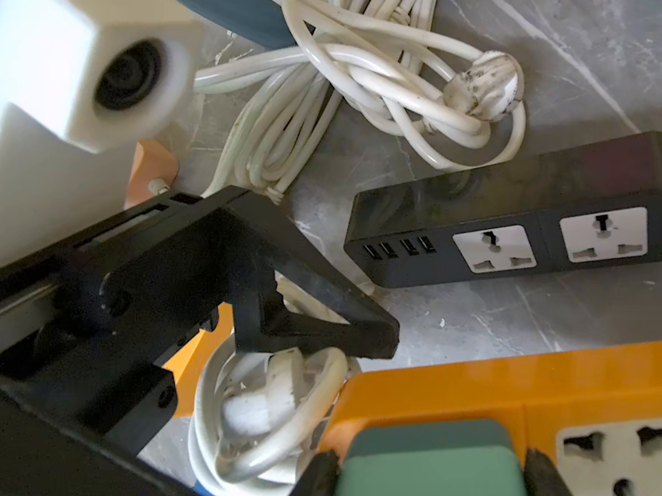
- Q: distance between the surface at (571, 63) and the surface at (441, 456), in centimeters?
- 22.6 centimeters
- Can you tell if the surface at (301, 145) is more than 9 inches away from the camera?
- yes
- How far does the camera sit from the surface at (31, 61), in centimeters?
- 10.3 centimeters
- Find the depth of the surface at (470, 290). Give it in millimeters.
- 233 millimeters
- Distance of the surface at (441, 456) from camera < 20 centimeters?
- yes
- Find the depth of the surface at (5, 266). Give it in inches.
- 5.4 inches
